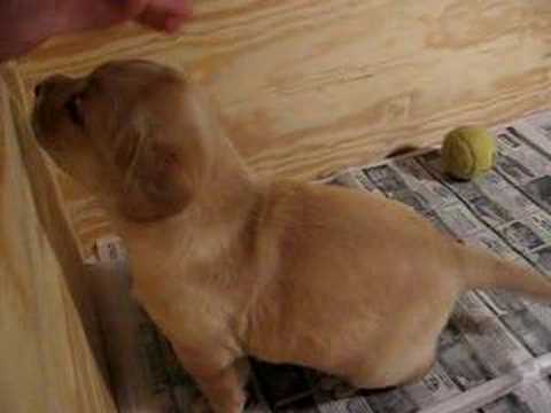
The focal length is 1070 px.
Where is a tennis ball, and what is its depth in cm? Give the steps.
Location: (468, 152)
Endpoints: (444, 171), (490, 133)
Size in the image = √((490 - 444)² + (171 - 133)²) = 60 px
Physical size ≈ 6.7 cm
Depth = focal length × physical size / size in the image = 1070 × 6.7 / 60 = 119.5 cm
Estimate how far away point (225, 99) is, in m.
1.119
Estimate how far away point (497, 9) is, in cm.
121.7
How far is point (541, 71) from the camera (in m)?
1.309
